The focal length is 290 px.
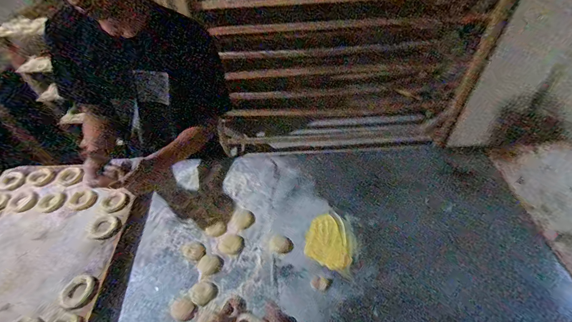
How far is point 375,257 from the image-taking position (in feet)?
2.19

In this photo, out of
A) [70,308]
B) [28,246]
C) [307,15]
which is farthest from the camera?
[307,15]

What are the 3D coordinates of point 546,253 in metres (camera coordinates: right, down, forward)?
(0.574, 0.204, 0.646)

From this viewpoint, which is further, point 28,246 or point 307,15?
point 307,15

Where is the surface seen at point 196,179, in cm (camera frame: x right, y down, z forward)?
(-26.4, 5.6, 86.7)

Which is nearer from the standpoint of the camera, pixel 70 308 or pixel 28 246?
pixel 70 308

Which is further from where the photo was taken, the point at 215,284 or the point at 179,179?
the point at 179,179

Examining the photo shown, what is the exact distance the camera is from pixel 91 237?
735 mm

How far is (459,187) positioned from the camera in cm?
76.9

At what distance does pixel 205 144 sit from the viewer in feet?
3.01

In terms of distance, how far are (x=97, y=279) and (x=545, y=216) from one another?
106.2 cm

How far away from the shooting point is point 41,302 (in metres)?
0.64

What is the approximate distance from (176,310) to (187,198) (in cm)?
29.4

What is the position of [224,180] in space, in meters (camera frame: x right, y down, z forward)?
(-0.180, 0.057, 0.855)

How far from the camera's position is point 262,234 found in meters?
0.74

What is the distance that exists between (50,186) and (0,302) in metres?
0.31

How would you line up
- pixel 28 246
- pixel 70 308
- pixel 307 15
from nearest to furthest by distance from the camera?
pixel 70 308
pixel 28 246
pixel 307 15

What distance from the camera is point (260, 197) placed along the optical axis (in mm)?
812

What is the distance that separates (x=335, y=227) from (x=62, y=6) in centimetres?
74.5

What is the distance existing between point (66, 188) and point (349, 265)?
0.80m

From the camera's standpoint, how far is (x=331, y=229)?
0.72 meters

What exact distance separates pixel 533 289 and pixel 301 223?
1.584 feet

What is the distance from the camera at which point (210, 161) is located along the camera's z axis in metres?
0.91
